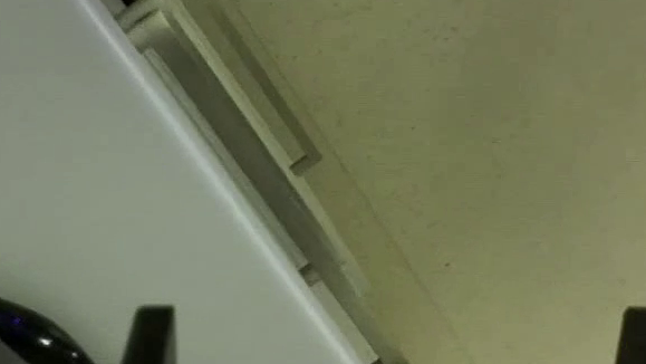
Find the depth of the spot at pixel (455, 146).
113.4 centimeters.

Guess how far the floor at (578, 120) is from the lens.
115.7 centimeters.

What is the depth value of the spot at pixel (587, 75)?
114.4 centimeters.

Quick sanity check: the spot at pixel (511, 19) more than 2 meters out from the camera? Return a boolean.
False

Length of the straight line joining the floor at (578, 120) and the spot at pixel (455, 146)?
17.0 centimeters.

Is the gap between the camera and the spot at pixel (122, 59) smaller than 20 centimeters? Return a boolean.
False

